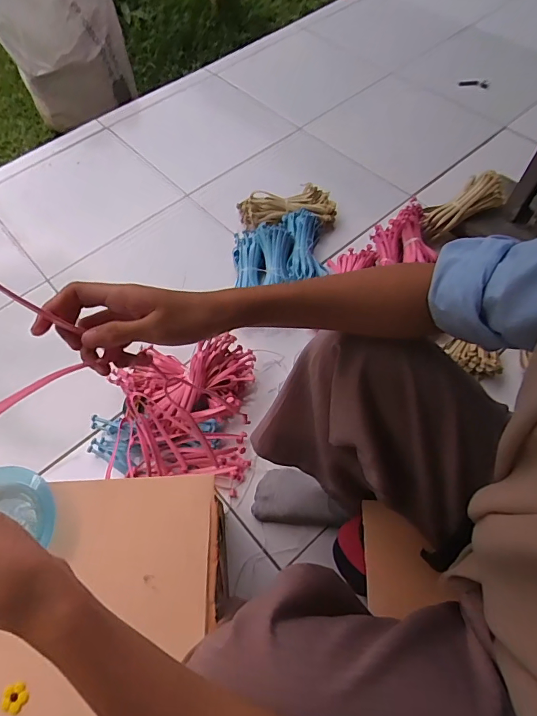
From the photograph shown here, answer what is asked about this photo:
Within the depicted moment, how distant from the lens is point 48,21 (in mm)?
1180

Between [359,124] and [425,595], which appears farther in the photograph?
[359,124]

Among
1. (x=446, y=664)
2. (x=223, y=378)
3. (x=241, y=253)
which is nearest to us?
(x=446, y=664)

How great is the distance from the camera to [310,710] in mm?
272

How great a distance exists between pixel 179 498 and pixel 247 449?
0.26 m

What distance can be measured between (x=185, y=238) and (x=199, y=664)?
1.00 m

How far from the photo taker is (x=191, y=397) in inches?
29.28

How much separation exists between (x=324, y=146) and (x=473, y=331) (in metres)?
0.91

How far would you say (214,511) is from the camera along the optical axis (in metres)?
0.47

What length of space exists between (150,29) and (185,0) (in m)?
0.18

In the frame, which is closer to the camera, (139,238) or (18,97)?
(139,238)

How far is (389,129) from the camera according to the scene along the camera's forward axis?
1.13 meters

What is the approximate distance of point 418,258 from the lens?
0.83 meters

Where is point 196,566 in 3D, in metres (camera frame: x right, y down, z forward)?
(-0.075, 0.218, 0.449)

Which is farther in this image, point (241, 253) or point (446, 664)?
point (241, 253)

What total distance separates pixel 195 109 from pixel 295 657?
149.3cm

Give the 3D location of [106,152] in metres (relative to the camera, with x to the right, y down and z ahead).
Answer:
(-0.445, -0.565, 1.185)

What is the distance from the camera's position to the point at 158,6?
65.14 inches

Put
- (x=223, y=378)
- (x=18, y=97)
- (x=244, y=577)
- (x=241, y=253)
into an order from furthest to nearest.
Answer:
(x=18, y=97) > (x=241, y=253) > (x=223, y=378) > (x=244, y=577)

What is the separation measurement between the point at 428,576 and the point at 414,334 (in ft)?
1.11

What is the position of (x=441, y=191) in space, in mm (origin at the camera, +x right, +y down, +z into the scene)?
(427, -412, 1063)

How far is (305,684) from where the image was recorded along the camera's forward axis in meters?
0.28

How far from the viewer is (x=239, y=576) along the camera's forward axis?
2.143 ft
